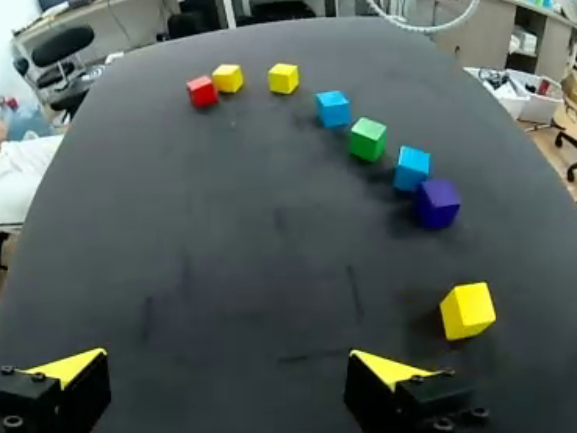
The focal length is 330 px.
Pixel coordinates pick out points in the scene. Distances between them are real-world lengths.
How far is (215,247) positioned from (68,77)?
58.83 inches

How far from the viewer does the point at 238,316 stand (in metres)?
0.24

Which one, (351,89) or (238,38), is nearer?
(351,89)

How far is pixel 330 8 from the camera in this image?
2401mm

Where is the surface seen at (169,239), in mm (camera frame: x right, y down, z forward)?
(-107, 21, 284)

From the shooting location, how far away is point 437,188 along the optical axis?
0.27 m

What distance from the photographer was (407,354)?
21.5 centimetres

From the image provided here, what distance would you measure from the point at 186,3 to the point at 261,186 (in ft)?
7.50

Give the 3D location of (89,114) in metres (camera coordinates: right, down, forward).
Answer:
(-0.318, -0.175, 0.452)

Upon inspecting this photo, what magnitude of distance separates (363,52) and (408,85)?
4.94 inches

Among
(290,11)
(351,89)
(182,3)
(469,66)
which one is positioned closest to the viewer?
(351,89)

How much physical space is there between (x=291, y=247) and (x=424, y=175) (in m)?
0.14

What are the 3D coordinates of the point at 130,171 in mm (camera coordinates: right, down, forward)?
(-181, -55, 349)

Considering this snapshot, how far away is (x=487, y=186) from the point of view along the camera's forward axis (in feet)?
1.03

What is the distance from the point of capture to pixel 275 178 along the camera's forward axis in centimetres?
32.8

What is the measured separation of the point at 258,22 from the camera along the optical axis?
2148mm

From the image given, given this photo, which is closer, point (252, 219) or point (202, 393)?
point (202, 393)

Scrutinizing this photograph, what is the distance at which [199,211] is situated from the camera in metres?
0.30

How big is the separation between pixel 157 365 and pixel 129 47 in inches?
113.42

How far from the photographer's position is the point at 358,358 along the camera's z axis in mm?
100

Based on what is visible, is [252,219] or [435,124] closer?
[252,219]

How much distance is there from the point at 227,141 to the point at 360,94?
0.650 ft

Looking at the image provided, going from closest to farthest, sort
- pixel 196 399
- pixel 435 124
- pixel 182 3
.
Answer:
1. pixel 196 399
2. pixel 435 124
3. pixel 182 3
